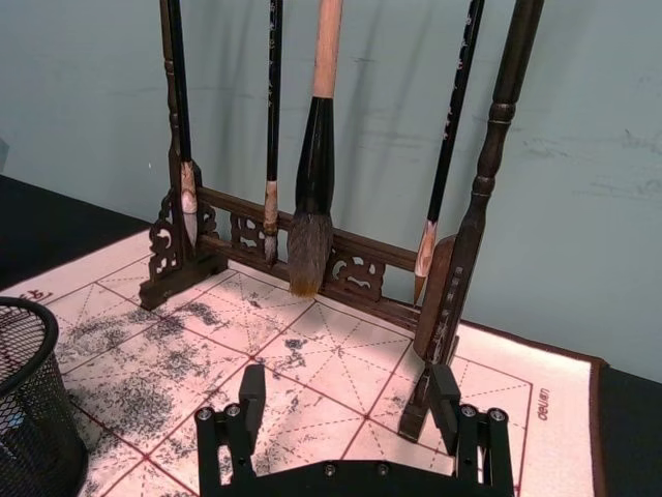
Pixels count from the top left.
(1) What's the spatial distance between the rack at (455, 268) and the point at (137, 391)?
Solution: My estimate is 23.7 cm.
(2) The point at (294, 326) and the point at (447, 222): distance?
Solution: It's about 17.2 cm.
(3) Identify whichever of the rack at (455, 268) and the point at (47, 372) lies farther from the camera.
Solution: the rack at (455, 268)
(4) Estimate the camera's range to the point at (644, 303).
Solution: Depth: 33.2 cm.
